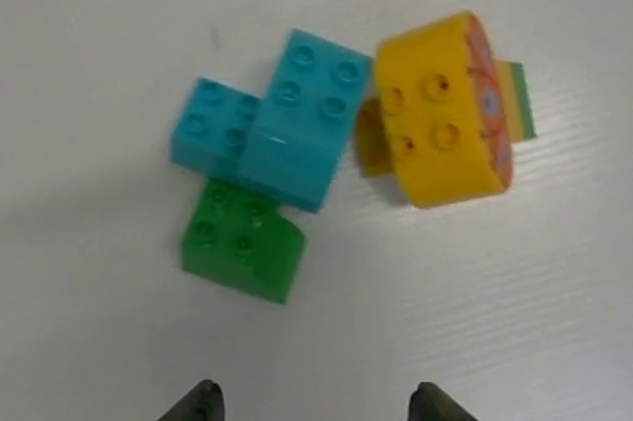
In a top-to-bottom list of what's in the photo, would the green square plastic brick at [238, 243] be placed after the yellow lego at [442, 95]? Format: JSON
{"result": "yes"}
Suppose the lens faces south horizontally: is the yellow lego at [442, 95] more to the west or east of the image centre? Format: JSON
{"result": "west"}
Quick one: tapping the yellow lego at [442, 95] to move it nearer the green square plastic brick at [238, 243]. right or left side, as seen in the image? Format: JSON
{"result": "right"}
